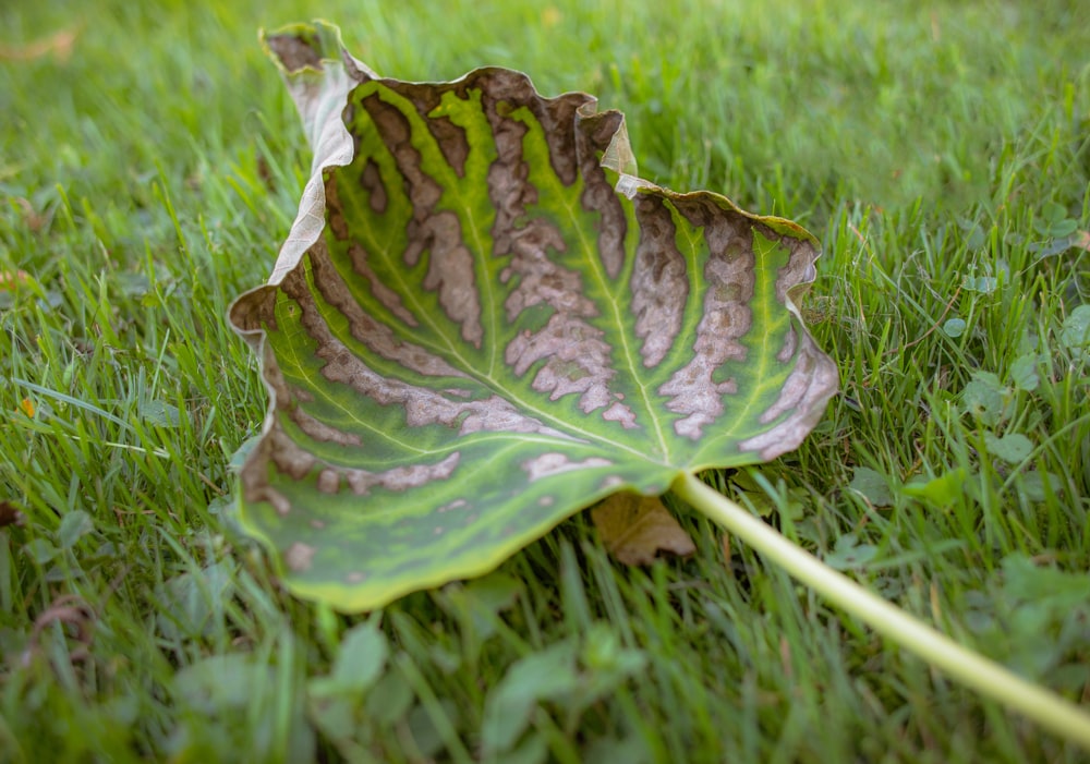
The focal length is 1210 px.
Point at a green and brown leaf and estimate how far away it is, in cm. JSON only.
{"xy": [500, 329], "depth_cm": 60.2}
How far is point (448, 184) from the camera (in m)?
0.619
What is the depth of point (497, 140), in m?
0.611
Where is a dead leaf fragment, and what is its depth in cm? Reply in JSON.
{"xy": [640, 529], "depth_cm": 51.8}
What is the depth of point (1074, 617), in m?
0.463
